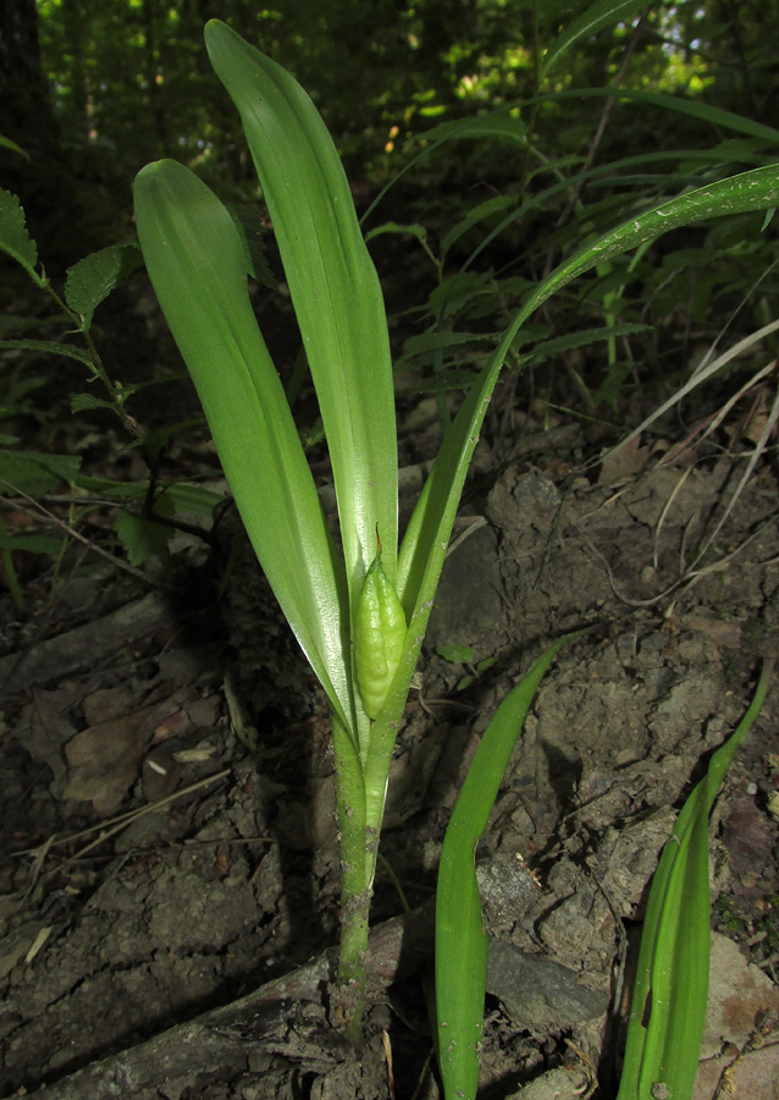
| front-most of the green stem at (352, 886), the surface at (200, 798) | the green stem at (352, 886) |
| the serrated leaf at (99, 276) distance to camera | 242 millimetres |
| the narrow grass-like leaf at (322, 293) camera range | 194 millimetres |
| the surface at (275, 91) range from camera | 191 millimetres |
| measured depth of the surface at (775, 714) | 267 millimetres |
